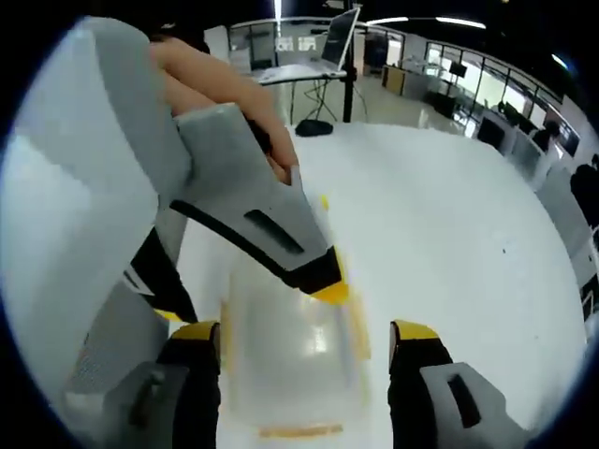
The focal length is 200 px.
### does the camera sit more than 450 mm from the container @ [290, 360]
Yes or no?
no

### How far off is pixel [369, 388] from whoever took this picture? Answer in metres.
roughly 0.157 m

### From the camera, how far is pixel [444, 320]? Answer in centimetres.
roughly 19.3 cm

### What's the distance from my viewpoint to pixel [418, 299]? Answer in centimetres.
roughly 21.6 cm

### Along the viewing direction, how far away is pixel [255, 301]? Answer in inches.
roughly 8.9 in

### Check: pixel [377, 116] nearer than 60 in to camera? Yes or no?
no

